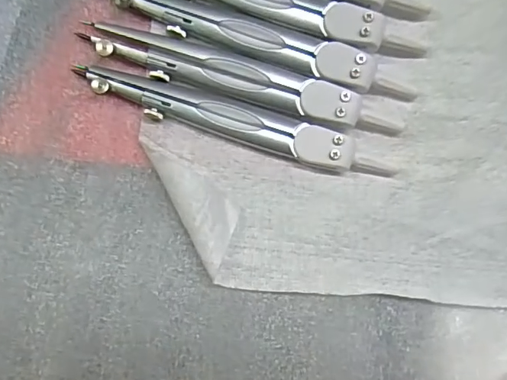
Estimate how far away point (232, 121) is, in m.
0.182
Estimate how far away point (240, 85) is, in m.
0.182
